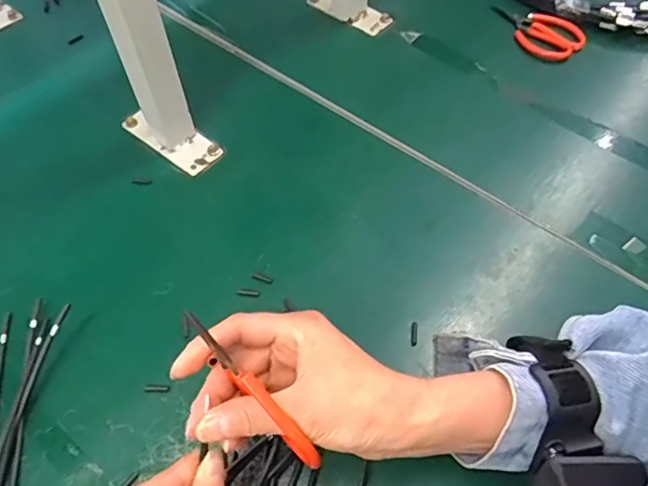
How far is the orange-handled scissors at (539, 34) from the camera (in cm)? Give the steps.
Edge pixels: (494, 12), (582, 30)
Physical size across the view: about 9.8 cm
Size in pixels = sqrt((582 - 494)^2 + (30 - 12)^2) = 90 px
Focal length: about 540 px
Distance = focal length * physical size / size in pixels = 540 * 9.8 / 90 = 58.8 cm
